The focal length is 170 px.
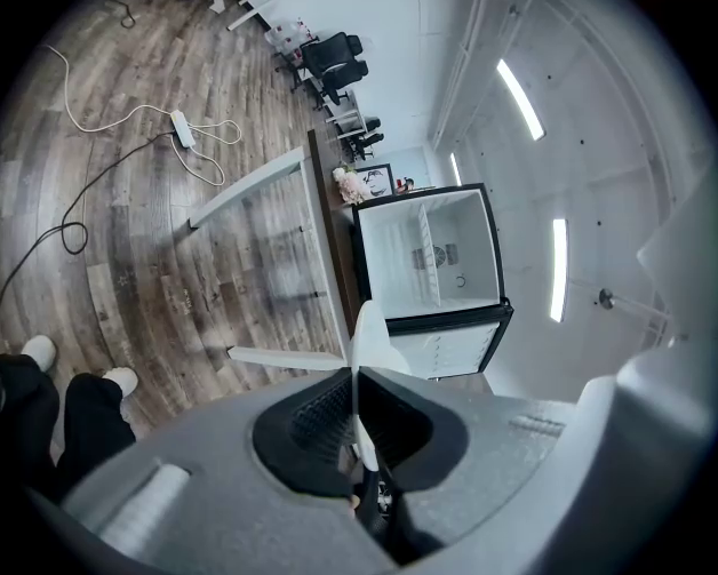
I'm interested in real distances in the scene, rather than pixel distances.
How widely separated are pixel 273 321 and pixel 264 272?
0.356 meters

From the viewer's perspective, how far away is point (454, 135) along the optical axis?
4.034m

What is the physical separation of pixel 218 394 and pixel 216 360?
180 mm

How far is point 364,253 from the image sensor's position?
564mm

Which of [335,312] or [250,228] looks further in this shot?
[250,228]

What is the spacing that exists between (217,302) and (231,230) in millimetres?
437

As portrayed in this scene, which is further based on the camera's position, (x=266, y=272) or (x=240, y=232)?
(x=266, y=272)

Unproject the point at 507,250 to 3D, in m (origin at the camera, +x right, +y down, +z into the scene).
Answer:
(3.877, -0.946, 3.651)

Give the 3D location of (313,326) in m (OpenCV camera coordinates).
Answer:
(-0.450, 0.389, 1.672)

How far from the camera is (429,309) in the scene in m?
0.537

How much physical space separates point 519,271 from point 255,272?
509.9cm

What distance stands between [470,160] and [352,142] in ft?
11.729

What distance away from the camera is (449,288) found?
0.687m

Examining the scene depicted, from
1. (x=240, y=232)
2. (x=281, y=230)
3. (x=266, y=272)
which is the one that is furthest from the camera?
(x=281, y=230)

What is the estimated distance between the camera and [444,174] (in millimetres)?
4447

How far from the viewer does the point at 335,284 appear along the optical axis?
0.493 m

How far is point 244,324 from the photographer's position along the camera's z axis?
2.979 feet

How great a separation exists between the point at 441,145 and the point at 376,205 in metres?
6.218

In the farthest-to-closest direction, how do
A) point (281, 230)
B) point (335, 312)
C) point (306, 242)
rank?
point (306, 242) > point (281, 230) > point (335, 312)

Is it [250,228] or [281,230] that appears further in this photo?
[281,230]

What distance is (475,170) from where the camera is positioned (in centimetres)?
395.8

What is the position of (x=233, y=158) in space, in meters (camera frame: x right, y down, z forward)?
(-0.849, -0.871, 0.846)

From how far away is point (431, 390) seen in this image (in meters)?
0.072
